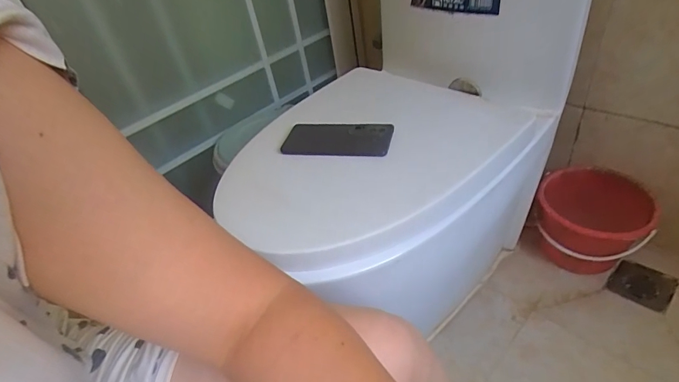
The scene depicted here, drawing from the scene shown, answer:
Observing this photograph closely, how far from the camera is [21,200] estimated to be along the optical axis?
171mm

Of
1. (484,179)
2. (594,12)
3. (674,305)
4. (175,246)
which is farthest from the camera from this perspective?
(674,305)

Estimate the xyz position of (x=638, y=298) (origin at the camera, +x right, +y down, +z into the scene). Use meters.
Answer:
(0.620, 0.223, 0.819)

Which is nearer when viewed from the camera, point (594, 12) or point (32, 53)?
point (32, 53)

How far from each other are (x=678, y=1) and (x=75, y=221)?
85.9cm

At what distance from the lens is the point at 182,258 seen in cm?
23.6

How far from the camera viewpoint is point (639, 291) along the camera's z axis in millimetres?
829

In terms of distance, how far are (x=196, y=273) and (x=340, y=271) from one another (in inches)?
9.94

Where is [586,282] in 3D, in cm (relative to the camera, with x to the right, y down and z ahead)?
(53.9, 19.9, 86.0)

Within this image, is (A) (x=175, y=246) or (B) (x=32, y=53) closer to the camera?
(B) (x=32, y=53)

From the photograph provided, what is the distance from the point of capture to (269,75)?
1.032 meters

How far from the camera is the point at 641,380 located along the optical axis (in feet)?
2.306

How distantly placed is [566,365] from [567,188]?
0.370 metres

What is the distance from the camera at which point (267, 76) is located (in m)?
1.032

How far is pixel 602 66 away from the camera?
0.792 metres

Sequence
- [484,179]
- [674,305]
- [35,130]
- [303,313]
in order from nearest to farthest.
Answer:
[35,130], [303,313], [484,179], [674,305]

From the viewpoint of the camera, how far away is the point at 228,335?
0.269m

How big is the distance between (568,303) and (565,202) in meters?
0.216

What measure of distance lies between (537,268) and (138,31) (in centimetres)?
99.3

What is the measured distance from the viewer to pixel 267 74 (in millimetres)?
1031

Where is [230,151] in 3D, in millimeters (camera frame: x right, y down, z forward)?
(-284, -104, 1031)

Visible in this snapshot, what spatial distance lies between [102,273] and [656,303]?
3.273 ft

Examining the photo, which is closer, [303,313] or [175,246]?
[175,246]
